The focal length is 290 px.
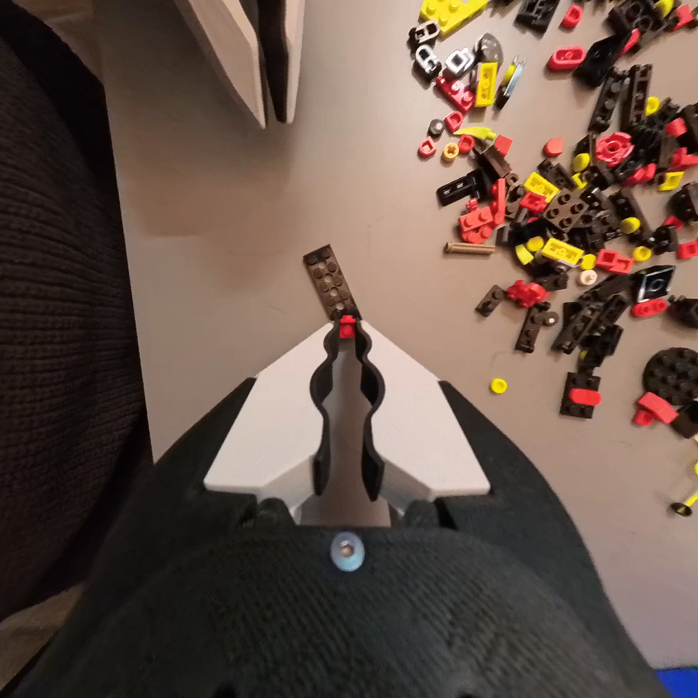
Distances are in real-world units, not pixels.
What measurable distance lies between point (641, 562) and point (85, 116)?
1.333 feet

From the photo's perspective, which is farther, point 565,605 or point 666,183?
point 666,183

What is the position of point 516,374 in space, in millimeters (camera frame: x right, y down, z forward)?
(94, 14, 164)

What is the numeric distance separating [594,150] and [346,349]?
0.160 metres

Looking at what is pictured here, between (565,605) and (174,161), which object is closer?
(565,605)

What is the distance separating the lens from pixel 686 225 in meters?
0.156

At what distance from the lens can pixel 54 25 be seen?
200 mm

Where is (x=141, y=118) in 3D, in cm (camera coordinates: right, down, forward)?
(-10.9, -12.1, 15.4)

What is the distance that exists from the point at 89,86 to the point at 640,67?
11.51 inches

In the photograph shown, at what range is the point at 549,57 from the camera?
0.150 metres

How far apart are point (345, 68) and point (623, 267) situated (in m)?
0.179

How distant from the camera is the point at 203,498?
61 millimetres

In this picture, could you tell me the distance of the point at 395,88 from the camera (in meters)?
0.152

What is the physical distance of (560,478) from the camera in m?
0.168

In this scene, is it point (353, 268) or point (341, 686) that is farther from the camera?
point (353, 268)

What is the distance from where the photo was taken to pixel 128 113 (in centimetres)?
15.4

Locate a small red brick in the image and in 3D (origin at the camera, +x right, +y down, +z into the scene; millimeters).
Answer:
[346,327], at (-1, -12, 156)

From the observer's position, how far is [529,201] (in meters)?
0.154
